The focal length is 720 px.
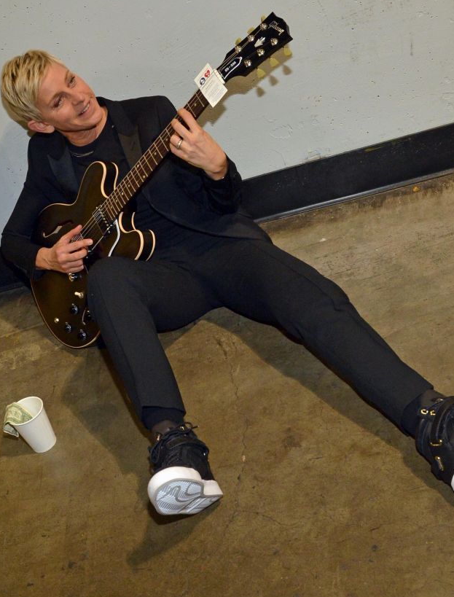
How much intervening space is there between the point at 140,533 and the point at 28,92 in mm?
1363

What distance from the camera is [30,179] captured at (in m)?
2.57

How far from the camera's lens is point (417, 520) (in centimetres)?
169

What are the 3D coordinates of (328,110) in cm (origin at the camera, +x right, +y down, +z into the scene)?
(39, -72, 279)

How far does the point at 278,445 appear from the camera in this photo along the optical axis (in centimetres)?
201

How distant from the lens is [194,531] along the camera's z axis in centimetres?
188

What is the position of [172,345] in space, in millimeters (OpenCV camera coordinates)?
(-188, 164, 2497)

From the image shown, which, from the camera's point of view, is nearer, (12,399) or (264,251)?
(264,251)

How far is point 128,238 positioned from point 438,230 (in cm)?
109

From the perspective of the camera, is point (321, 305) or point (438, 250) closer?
point (321, 305)

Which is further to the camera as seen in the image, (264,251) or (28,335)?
(28,335)

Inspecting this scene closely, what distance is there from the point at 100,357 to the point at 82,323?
18 centimetres

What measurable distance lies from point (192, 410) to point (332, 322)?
0.59 m

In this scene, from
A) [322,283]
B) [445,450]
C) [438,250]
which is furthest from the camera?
[438,250]

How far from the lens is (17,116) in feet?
8.14

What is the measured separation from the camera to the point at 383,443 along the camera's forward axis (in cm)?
190

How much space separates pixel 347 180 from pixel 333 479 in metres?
1.42

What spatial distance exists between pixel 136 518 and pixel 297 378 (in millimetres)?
620

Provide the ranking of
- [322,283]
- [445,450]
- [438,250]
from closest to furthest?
[445,450]
[322,283]
[438,250]

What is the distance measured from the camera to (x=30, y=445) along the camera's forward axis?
7.54 ft

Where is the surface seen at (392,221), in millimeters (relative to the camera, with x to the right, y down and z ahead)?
(621, -290, 2702)

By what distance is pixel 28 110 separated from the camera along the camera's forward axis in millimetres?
2311

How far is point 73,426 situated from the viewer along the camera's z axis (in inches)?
92.8
